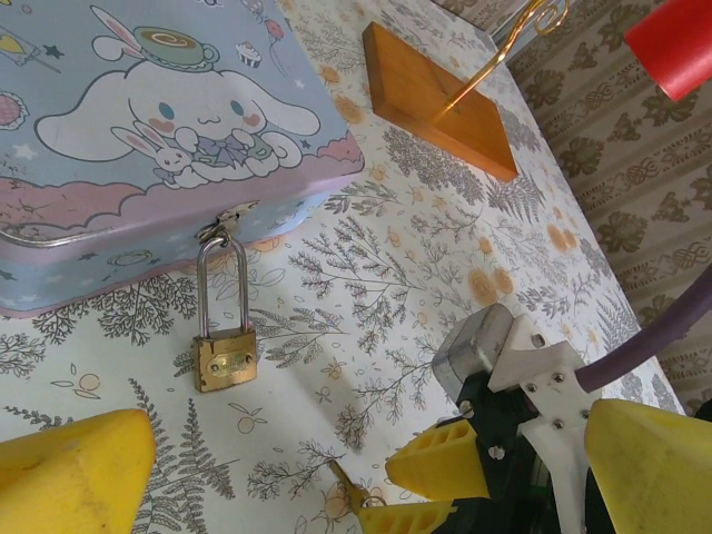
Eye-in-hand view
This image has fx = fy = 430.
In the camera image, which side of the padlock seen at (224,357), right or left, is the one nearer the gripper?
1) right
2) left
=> 1
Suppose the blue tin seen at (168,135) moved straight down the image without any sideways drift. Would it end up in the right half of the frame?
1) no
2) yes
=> 1
